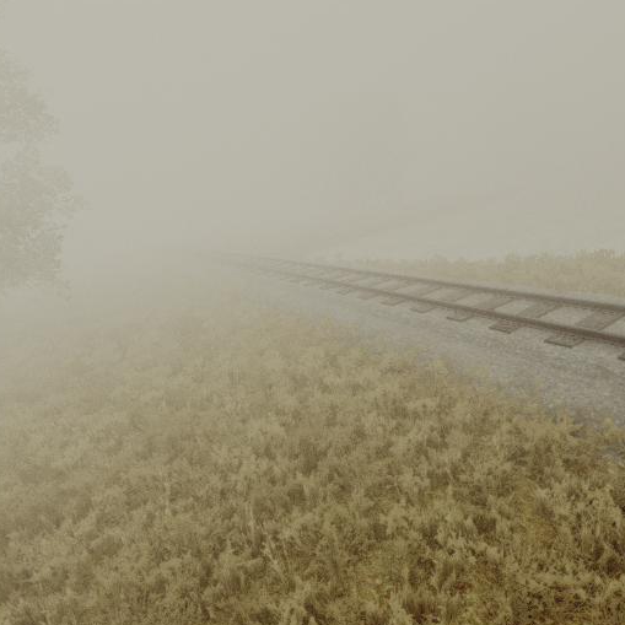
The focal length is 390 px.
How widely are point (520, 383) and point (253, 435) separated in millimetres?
4431

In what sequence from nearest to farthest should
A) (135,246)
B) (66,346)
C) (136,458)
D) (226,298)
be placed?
(136,458)
(66,346)
(226,298)
(135,246)

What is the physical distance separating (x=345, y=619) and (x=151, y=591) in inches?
89.8

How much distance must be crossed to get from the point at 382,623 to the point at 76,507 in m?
4.74

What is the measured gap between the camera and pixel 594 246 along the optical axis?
18048 mm

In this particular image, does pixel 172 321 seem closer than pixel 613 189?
Yes

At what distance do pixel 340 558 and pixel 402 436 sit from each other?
75.8 inches

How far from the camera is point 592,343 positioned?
6766 mm

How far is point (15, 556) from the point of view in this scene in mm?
5231

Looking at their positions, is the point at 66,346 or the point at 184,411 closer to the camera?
the point at 184,411

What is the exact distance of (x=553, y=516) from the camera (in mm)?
4288

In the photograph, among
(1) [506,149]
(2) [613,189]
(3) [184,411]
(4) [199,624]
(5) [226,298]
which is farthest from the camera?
(1) [506,149]

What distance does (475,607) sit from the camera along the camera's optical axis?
369 centimetres

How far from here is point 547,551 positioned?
13.3 feet

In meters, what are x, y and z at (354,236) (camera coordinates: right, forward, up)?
(3.59, 32.72, 6.42)

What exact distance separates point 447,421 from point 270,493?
9.36 ft

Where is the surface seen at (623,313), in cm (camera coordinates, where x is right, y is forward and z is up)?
(630, 753, -2)

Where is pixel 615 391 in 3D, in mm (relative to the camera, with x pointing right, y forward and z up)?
(4521, 5559, -1165)

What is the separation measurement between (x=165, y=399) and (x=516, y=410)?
7022mm

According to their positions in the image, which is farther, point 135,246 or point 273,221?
point 273,221

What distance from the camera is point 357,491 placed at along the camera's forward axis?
5.15 metres
